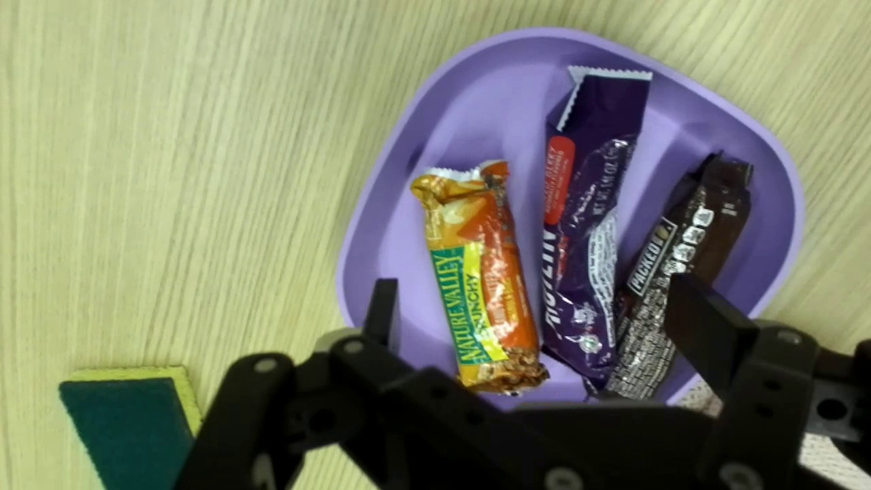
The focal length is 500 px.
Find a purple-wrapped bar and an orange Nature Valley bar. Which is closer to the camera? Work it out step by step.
Purple-wrapped bar: at (588, 224), depth ~ 20.8 cm
Orange Nature Valley bar: at (486, 293), depth ~ 23.1 cm
Depths: 20.8 < 23.1
Closer: purple-wrapped bar
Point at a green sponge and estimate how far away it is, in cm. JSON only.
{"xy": [128, 429], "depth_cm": 29.5}
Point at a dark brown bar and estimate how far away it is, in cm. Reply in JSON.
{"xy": [707, 224], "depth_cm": 20.9}
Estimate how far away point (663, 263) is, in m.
0.218
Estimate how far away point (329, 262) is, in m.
0.264
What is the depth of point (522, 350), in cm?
24.4
